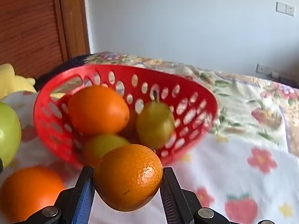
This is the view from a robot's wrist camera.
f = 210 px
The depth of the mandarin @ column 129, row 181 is 0.10 meters.
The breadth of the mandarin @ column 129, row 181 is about 0.04 meters.
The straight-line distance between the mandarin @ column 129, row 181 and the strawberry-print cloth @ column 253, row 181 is 0.25 meters.
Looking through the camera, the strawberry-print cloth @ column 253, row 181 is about 0.26 meters away.
